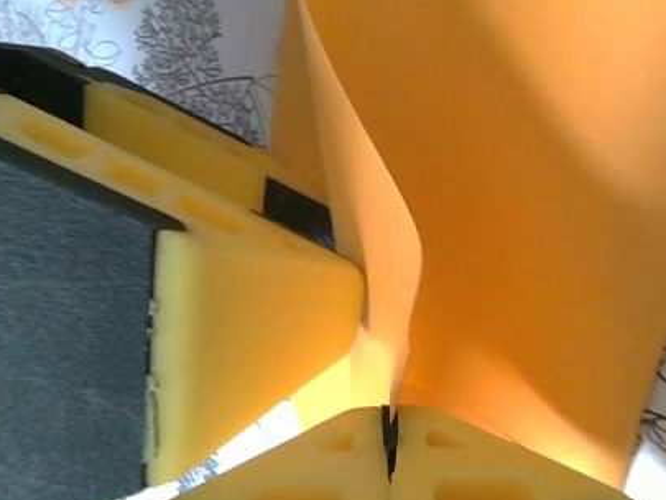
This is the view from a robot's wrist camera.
What's the depth of the paper plane at (558, 130) in this frame, in millimetres? No need to be exact. 98
What's the depth of the surface at (653, 423) in this frame, in millimetres? No need to be exact. 94
What's the depth of the surface at (464, 166) in this frame, in millimetres? No need to be exact. 112
What's the depth of the surface at (150, 265) in this frame, in millimetres? No need to be exact. 78
What's the depth of the surface at (461, 20) in this frame, in millimetres? No need to be exact. 108
What's the depth of the surface at (360, 73) in this frame, in millimetres? No need to be exact. 126
Q: distance between the paper plane at (558, 130) and the surface at (360, 73), in millimetres? No need to be exact. 44
